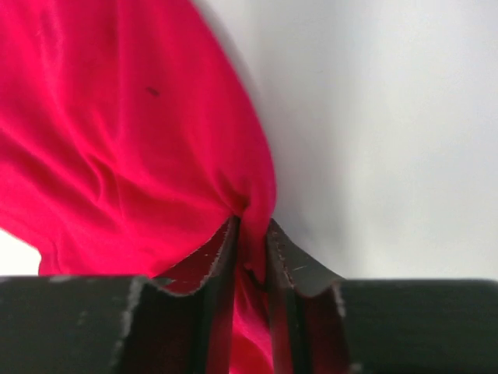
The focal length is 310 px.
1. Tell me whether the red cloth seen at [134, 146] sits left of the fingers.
Yes.
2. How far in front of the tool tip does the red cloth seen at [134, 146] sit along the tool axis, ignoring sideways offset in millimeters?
Approximately 20mm.
